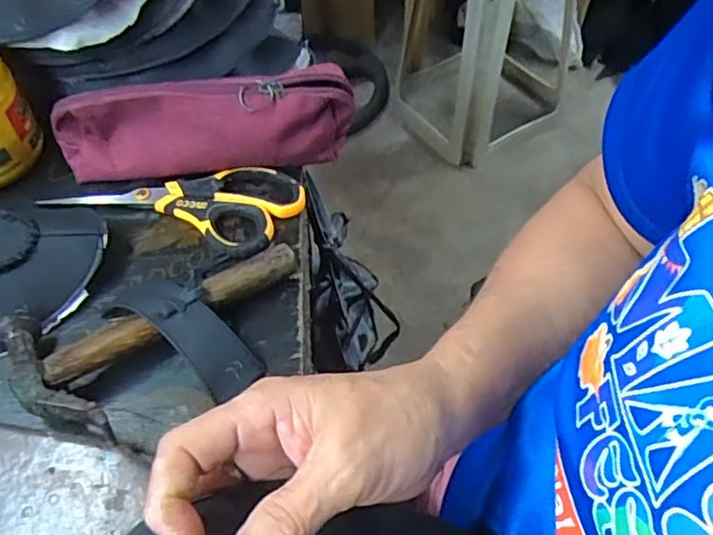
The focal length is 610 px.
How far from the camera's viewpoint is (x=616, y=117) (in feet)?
1.085

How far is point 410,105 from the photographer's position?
1615mm

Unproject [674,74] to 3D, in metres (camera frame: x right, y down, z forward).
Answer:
(0.135, -0.082, 0.268)

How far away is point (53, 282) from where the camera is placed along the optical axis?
1.289ft

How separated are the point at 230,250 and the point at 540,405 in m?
0.233

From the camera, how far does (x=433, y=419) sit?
245mm

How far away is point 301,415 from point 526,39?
155.3cm

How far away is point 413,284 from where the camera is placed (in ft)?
4.322

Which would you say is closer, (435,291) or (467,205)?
(435,291)

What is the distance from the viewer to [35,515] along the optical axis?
0.303 metres

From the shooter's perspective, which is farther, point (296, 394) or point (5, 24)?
point (5, 24)

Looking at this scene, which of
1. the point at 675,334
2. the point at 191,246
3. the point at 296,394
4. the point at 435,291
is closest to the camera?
the point at 675,334

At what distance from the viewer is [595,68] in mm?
1649

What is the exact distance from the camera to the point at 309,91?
44.4 cm

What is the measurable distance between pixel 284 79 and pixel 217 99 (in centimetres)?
5.2

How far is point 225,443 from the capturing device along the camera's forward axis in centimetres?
23.2

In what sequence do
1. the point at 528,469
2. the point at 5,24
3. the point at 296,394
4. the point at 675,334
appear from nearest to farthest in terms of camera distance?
the point at 675,334 → the point at 296,394 → the point at 528,469 → the point at 5,24

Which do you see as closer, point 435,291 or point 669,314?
point 669,314

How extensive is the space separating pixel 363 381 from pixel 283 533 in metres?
0.065

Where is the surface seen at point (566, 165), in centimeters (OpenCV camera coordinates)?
(50.8, -24.8, 150.9)

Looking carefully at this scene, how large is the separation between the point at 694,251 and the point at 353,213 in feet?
3.857

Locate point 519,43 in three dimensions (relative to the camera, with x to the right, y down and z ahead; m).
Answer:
(0.413, -0.570, 1.573)

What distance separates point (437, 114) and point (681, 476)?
139.2 cm
